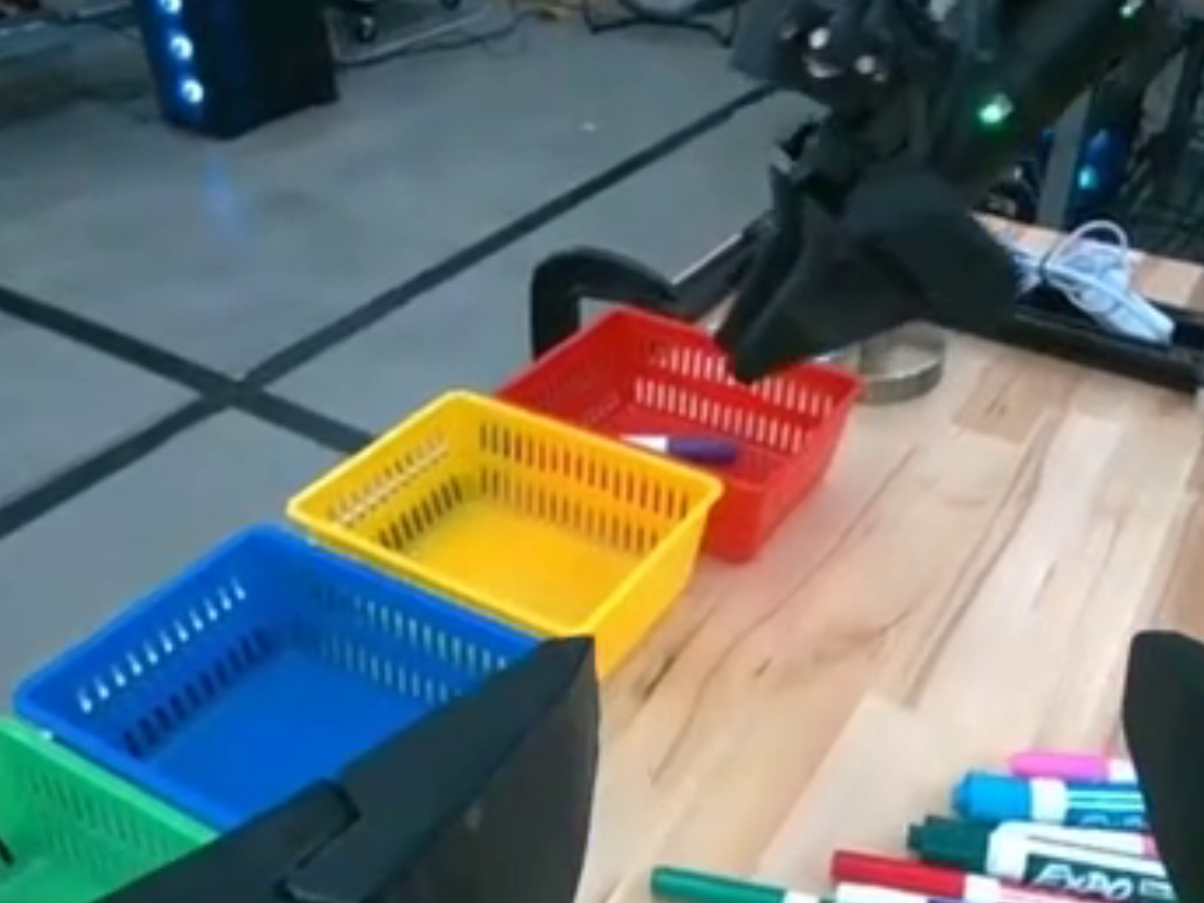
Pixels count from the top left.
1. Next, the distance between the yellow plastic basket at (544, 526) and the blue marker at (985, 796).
The distance is about 0.247m.
